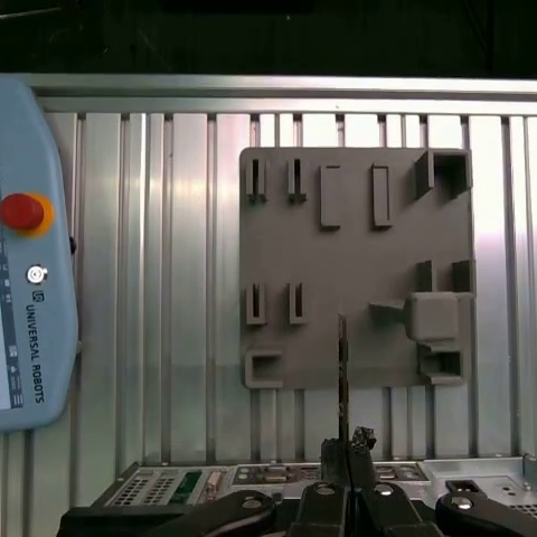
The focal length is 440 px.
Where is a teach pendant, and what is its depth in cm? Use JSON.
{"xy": [5, 256], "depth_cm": 35.8}
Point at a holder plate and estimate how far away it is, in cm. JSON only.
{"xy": [351, 256], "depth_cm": 39.8}
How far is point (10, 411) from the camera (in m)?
0.352
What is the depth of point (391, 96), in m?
0.418
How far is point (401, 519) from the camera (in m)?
0.097
